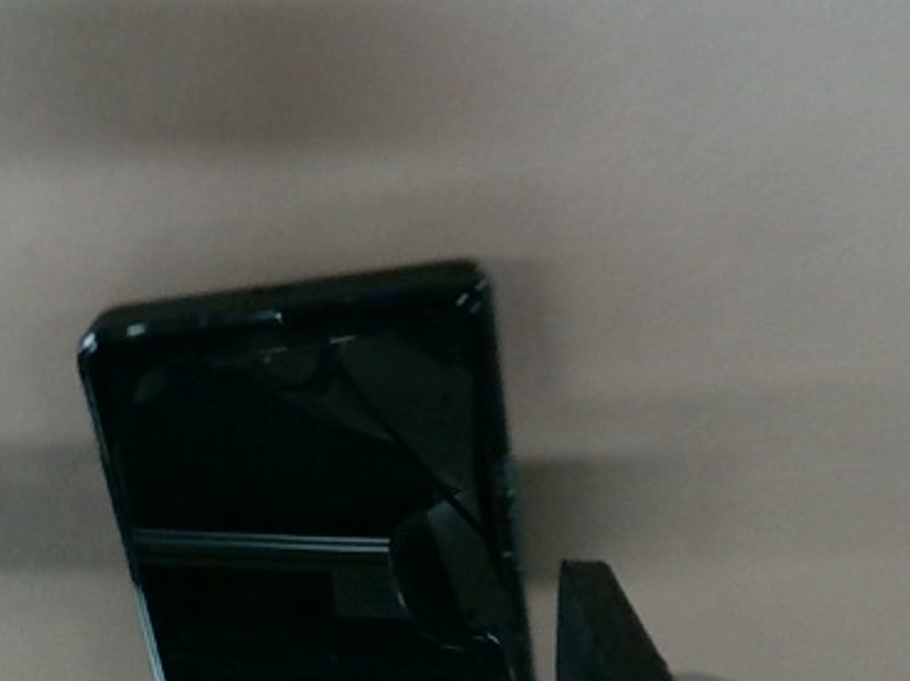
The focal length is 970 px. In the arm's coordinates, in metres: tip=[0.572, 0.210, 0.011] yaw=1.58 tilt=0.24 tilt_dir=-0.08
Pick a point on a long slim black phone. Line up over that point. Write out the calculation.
Long slim black phone: at (304, 436)
Going straight down, the gripper lands at: (276, 574)
Error right in the picture: about 0.006 m
Error up in the picture: about 0.026 m
Picture right, in the arm's axes = (cos(yaw), sin(yaw)) = (cos(1.58), sin(1.58)) = (-0.009, 1.000)
Picture up, in the arm's axes = (-sin(yaw), cos(yaw)) = (-1.000, -0.009)
Move = error right * picture right + error up * picture up = 0.006 * (-0.009, 1.000) + 0.026 * (-1.000, -0.009) = (-0.026, 0.006) m
Target = tip + move = (0.572, 0.210) + (-0.026, 0.006) = (0.546, 0.216) m
Distance to move = sqrt((-0.026)^2 + 0.006^2) = 0.027 m
Lined up before the move (within 0.02 m)? 0.027 >= 0.02, so no
